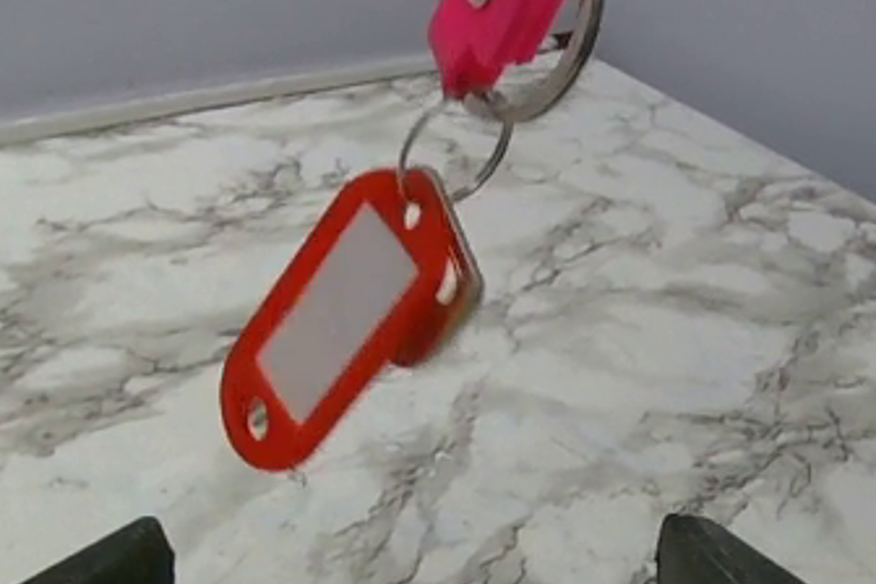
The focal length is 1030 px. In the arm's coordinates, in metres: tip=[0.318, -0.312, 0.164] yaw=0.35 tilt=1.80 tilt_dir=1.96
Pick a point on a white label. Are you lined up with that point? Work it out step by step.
White label: at (363, 275)
Going straight down, the gripper lands at: (413, 539)
Offset right in the image ≈ -0.012 m
Offset up in the image ≈ 0.009 m
Image right, in the arm's axes = (cos(yaw), sin(yaw)) = (cos(0.35), sin(0.35)) = (0.939, 0.343)
Image up, in the arm's axes = (-sin(yaw), cos(yaw)) = (-0.343, 0.939)
Move = offset right * image right + offset up * image up = -0.012 * (0.939, 0.343) + 0.009 * (-0.343, 0.939) = (-0.014, 0.004) m
Goal = tip + move = (0.318, -0.312) + (-0.014, 0.004) = (0.304, -0.308) m
Distance to move = sqrt((-0.014)^2 + 0.004^2) = 0.015 m
Lined up (within 0.02 m)? 0.015 < 0.02, so yes
